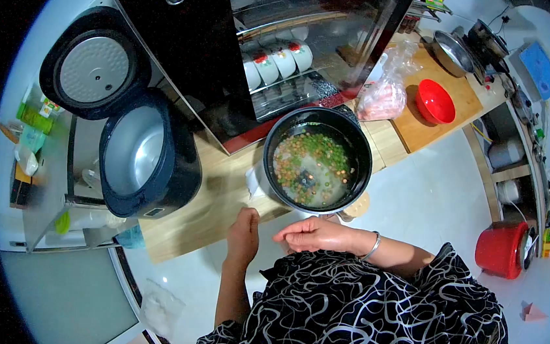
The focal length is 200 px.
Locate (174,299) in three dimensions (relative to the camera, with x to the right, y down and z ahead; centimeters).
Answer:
(-79.4, 93.8, 115.1)

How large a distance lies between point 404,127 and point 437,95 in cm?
23.6

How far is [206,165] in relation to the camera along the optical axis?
0.563 metres

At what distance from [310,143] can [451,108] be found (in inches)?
24.73

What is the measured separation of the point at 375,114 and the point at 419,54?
2.121ft

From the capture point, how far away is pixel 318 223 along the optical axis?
30.2 cm

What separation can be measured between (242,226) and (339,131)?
1.124ft

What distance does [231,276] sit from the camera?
1.086 feet

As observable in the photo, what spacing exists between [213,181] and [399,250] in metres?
0.493

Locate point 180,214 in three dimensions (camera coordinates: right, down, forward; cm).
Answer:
(-28.8, 12.3, 55.0)

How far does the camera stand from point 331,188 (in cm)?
50.0

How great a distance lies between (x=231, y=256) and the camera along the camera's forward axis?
338mm

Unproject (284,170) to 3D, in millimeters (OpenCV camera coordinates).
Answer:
(25, -5, 511)

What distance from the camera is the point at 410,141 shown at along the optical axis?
538 millimetres

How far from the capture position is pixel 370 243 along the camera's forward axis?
0.280 meters

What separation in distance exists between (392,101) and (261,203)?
50.1 cm

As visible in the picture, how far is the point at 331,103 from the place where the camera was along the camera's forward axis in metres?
0.594

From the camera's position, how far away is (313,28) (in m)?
0.508
